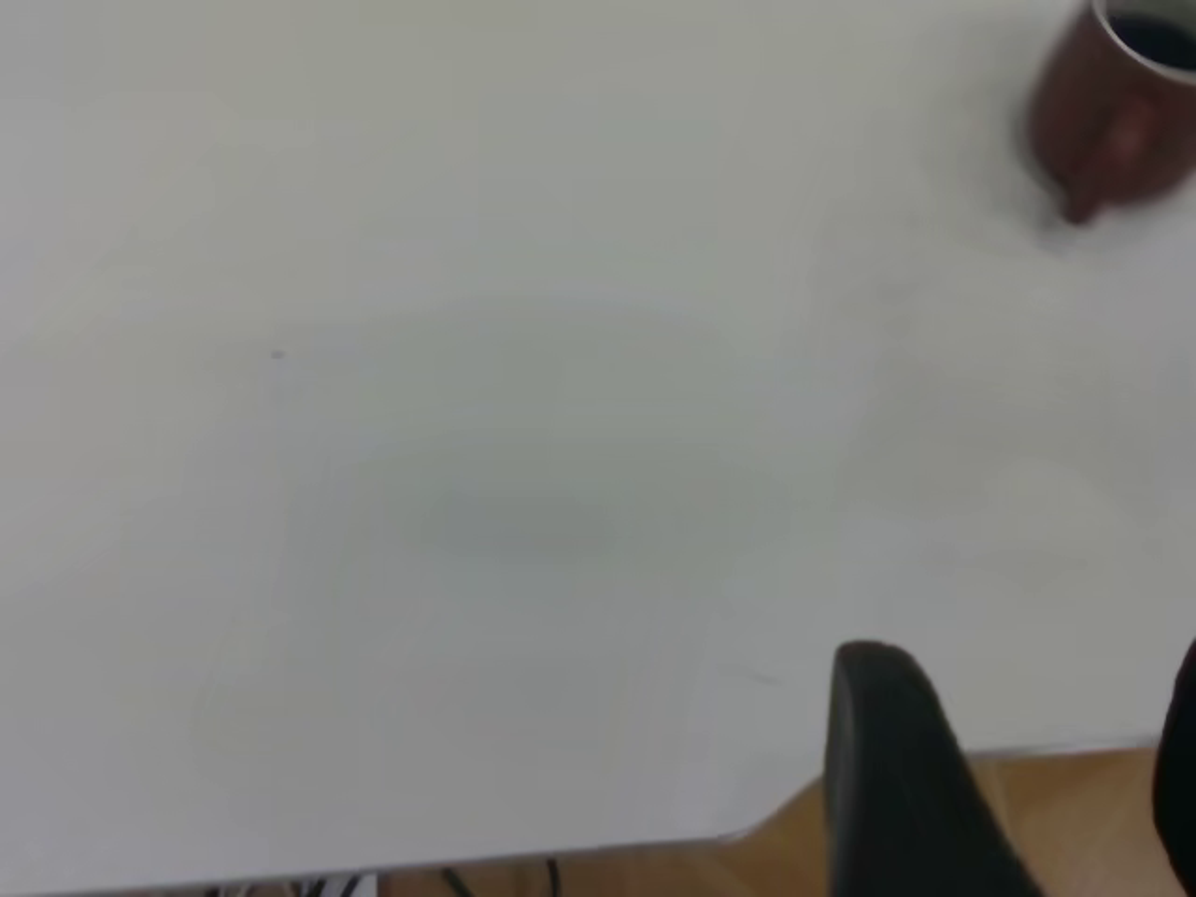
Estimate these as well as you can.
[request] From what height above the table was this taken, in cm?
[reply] 47.6
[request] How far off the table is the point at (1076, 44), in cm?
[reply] 6.7
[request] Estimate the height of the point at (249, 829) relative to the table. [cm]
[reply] 0.0
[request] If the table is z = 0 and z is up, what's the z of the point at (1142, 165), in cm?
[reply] 5.2
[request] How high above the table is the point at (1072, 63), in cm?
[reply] 5.8
